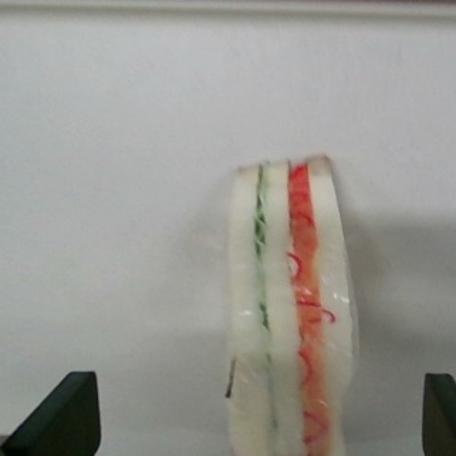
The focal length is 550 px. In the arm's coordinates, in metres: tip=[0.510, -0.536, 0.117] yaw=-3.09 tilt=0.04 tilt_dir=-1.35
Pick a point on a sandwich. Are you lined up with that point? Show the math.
Sandwich: at (291, 331)
Spot straight below the gripper: (276, 316)
Offset right in the image: about 0.007 m
Offset up in the image: about -0.006 m
Image right, in the arm's axes = (cos(yaw), sin(yaw)) = (cos(-3.09), sin(-3.09)) = (-0.999, -0.052)
Image up, in the arm's axes = (-sin(yaw), cos(yaw)) = (0.052, -0.999)
Move = offset right * image right + offset up * image up = 0.007 * (-0.999, -0.052) + (-0.006) * (0.052, -0.999) = (-0.007, 0.006) m
Target = tip + move = (0.510, -0.536) + (-0.007, 0.006) = (0.503, -0.530) m
Distance to move = sqrt((-0.007)^2 + 0.006^2) = 0.009 m
Lined up (within 0.02 m)? 0.009 < 0.02, so yes
